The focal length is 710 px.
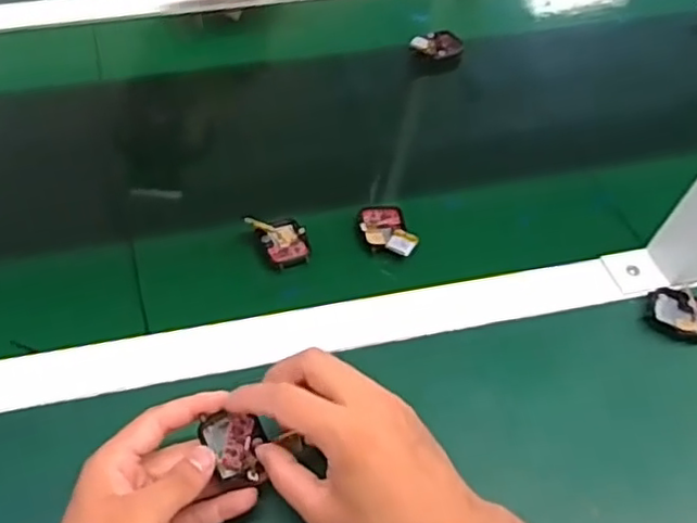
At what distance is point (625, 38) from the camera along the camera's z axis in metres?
0.832

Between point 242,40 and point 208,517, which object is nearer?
point 208,517

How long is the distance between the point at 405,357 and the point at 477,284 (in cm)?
9.5

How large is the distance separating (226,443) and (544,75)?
610 mm

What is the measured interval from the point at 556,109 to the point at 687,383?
0.407 m

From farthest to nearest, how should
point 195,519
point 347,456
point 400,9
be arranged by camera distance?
point 400,9
point 195,519
point 347,456

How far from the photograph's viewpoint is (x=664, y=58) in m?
0.832

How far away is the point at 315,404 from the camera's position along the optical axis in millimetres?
359

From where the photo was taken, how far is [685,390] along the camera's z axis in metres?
0.528

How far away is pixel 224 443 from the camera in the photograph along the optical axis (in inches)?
15.78

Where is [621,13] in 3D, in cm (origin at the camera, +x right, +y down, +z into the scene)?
(28.7, -26.3, 83.5)

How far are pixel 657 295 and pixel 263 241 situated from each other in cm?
29.9

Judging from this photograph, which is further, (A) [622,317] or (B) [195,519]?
(A) [622,317]

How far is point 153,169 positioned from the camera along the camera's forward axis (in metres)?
1.119

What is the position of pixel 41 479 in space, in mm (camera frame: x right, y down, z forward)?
(-198, 140, 423)

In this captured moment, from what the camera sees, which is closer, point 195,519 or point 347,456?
point 347,456

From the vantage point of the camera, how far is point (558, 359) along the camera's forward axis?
537mm

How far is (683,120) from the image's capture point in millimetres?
813

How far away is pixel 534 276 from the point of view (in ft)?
1.918

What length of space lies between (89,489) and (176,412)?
0.064 meters

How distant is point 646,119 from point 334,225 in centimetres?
42.7

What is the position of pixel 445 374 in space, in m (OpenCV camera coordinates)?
(0.068, 0.084, 0.522)

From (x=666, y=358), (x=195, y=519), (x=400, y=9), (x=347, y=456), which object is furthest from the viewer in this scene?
(x=400, y=9)
